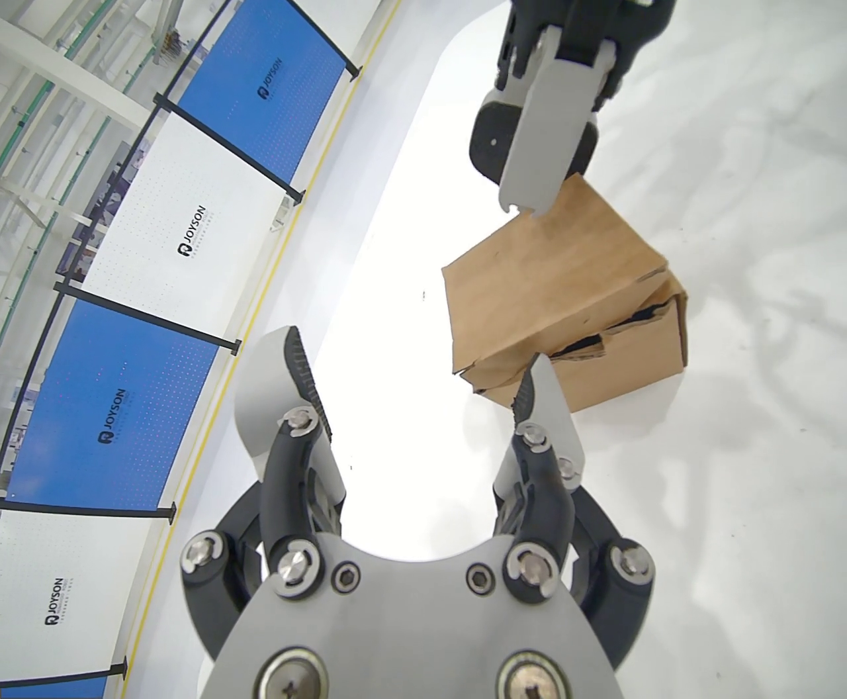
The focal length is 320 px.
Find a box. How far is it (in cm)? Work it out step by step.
Pixel: (569, 284)
Edge pixels: (472, 385), (656, 252)
Span in pixels = sqrt((656 - 472)^2 + (385 - 252)^2) = 227 px
Actual span ≈ 8.1 cm
Distance from the camera = focal length * actual span / span in pixels = 320 * 8.1 / 227 = 11.4 cm
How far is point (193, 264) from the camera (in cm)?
235.1
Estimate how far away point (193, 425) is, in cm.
243.5
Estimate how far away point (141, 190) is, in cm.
207.1
